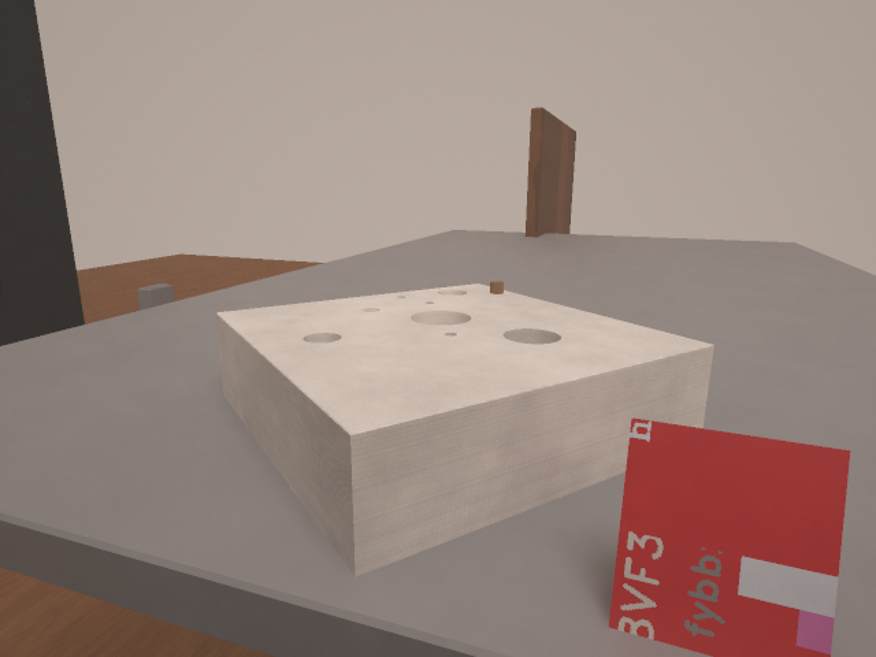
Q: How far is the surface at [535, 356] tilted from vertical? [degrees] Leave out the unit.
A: 90
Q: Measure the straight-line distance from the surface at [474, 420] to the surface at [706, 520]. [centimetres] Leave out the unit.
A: 8.8
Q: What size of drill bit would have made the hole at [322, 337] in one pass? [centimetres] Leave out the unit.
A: 2.1
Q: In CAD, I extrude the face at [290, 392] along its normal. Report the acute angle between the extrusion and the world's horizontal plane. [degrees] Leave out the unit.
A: 1
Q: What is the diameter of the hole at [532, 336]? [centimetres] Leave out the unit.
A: 3.3
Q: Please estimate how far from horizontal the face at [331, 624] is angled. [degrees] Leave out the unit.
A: 90
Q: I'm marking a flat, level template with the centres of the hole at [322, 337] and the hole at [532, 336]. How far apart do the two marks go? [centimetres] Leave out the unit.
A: 11.8
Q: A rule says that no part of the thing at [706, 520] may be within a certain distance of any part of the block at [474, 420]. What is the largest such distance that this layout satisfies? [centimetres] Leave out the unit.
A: 5.5
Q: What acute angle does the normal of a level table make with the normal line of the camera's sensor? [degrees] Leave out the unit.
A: 75
